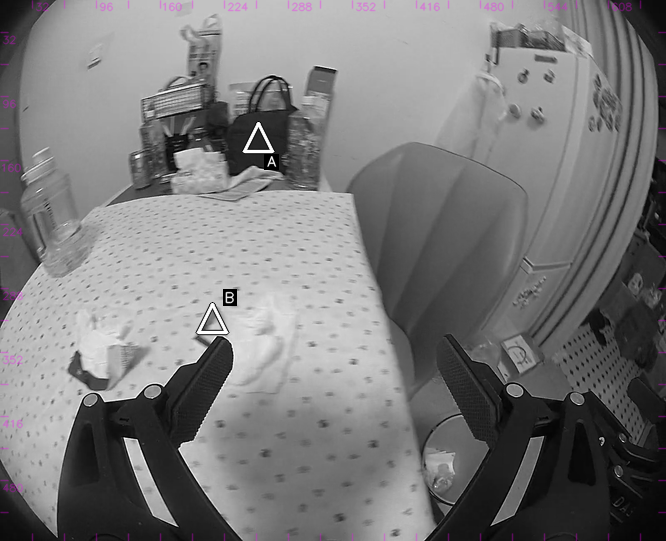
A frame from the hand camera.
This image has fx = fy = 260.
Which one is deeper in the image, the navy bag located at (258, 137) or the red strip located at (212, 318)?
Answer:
The navy bag.
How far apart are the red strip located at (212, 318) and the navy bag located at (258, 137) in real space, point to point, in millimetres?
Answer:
521mm.
